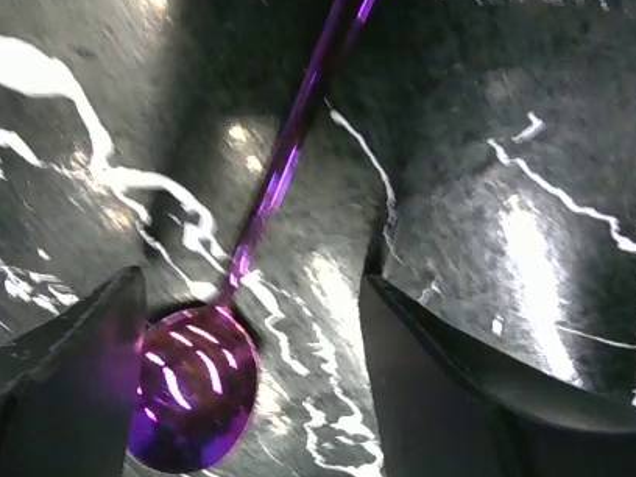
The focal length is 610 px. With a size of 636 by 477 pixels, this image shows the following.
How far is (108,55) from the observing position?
0.115 metres

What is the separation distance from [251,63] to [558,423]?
8.1 centimetres

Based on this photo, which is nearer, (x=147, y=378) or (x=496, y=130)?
(x=496, y=130)

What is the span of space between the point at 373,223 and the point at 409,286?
0.022 metres

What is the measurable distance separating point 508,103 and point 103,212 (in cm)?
9.3

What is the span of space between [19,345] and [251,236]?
6.2 centimetres

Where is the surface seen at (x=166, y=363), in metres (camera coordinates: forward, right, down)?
(0.164, -0.042, 0.034)

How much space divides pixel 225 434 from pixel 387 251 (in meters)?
0.073

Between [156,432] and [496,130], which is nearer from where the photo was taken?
[496,130]

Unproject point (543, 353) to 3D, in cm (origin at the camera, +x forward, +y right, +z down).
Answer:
(16.5, 5.8, 2.9)

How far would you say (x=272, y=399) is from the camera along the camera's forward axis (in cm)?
18.8

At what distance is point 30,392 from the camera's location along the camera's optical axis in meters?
0.077

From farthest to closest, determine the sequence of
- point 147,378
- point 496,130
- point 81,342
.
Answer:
point 147,378 → point 496,130 → point 81,342

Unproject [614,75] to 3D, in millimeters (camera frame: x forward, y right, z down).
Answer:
(114, 53, -29)

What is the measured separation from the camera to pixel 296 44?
11.2 centimetres

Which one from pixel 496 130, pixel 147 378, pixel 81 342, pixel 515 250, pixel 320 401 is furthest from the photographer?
pixel 320 401

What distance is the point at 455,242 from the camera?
0.467 ft

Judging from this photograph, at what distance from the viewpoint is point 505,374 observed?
0.295 ft

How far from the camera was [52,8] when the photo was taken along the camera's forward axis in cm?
10.9

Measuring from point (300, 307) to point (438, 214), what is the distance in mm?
45

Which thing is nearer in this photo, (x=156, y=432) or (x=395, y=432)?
(x=395, y=432)

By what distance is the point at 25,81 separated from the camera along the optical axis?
4.73 inches

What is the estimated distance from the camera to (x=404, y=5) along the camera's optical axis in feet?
0.351
